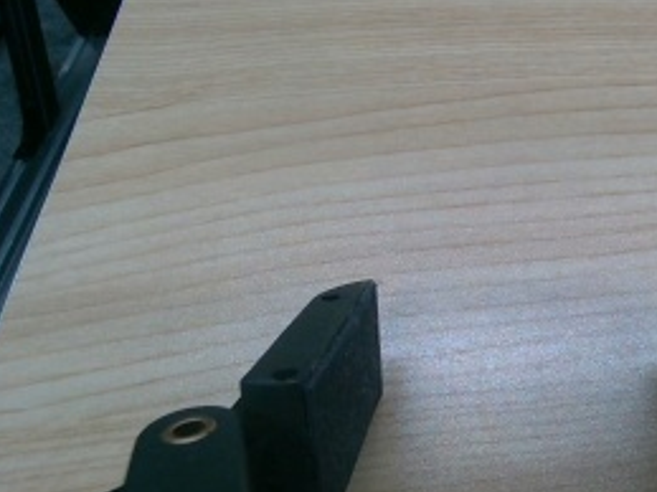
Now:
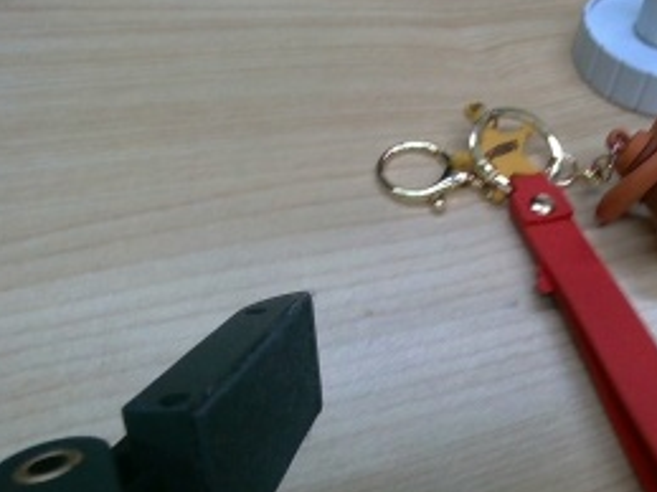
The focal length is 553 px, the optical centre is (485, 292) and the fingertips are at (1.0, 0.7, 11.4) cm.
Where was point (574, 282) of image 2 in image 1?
out of view
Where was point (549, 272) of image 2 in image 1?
out of view
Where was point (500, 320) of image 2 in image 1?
out of view
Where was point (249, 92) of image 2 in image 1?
[522, 1]
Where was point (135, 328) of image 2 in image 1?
[427, 211]
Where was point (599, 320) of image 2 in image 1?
out of view
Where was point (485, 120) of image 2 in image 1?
out of view
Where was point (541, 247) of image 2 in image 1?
out of view
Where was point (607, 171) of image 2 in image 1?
out of view
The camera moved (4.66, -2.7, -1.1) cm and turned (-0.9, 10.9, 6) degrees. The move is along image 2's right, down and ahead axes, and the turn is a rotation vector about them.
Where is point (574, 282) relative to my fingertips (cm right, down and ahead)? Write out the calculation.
In image 1: out of view, so can't triangulate
Depth ≈ 14.6 cm
Right of the camera = (x − centre x) × depth / focal length = (574 − 485) × 14.6 / 553 = 2.3 cm
Down from the camera = (y − centre y) × depth / focal length = (282 − 292) × 14.6 / 553 = -0.3 cm
Offset = (right, down, depth) − fingertips = (2.3, -0.3, 14.6) − (1.0, 0.7, 11.4) = (1.3, -1.0, 3.2) cm
Would the fingertips close on that exact spot? no
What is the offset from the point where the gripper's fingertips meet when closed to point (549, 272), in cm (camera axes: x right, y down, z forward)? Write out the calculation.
In image 1: out of view, so can't triangulate
Depth ≈ 14.8 cm
Right of the camera = (x − centre x) × depth / focal length = (549 − 485) × 14.8 / 553 = 1.7 cm
Down from the camera = (y − centre y) × depth / focal length = (272 − 292) × 14.8 / 553 = -0.5 cm
Offset = (right, down, depth) − fingertips = (1.7, -0.5, 14.8) − (1.0, 0.7, 11.4) = (0.7, -1.2, 3.4) cm
Would the fingertips close on that exact spot? no
